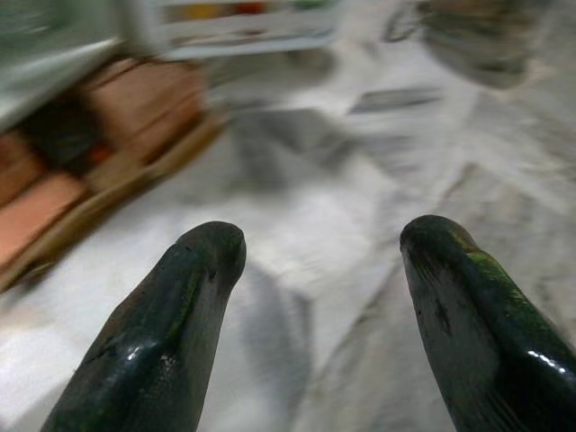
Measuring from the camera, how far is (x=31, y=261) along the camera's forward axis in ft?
2.150

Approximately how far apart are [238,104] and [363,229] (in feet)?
1.502

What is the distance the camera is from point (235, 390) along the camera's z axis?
26.03 inches

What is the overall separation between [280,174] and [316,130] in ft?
0.577

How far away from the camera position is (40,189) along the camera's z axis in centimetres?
72.8

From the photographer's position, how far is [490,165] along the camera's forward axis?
1.018 meters

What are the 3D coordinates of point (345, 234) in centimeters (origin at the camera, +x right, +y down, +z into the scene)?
(13.5, 5.1, 85.0)

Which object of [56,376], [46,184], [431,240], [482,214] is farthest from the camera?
[482,214]

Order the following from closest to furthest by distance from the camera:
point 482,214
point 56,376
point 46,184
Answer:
1. point 56,376
2. point 46,184
3. point 482,214

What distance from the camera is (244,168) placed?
2.894 ft

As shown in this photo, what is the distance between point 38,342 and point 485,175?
3.577ft

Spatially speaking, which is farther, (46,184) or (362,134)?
(362,134)

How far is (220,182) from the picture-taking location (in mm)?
860

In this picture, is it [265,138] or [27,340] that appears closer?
[27,340]

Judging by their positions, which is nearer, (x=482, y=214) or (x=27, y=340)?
(x=27, y=340)

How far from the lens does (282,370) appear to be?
0.696 metres

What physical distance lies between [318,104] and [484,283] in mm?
999

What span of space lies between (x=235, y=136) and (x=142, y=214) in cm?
29.4

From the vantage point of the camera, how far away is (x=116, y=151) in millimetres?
844

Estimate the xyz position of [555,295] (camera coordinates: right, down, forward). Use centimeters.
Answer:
(63.0, 19.5, 85.4)

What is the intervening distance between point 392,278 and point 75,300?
652 millimetres

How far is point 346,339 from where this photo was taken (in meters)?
0.753

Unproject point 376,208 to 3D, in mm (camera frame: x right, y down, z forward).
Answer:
(218, -10, 890)
